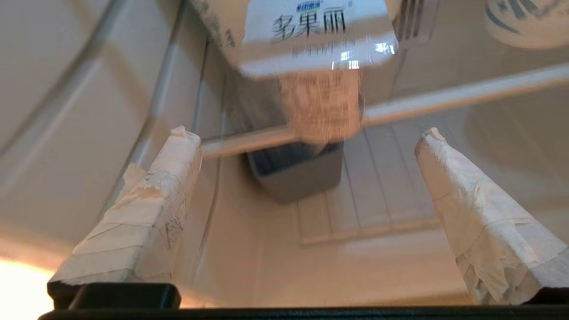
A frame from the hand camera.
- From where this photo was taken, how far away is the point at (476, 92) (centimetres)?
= 16.0
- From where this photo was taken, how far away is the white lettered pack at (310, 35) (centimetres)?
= 12.0
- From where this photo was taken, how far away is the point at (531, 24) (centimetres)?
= 16.3
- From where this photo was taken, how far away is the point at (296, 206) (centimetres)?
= 31.7
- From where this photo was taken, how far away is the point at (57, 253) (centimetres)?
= 10.3
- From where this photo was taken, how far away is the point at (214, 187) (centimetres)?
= 21.5
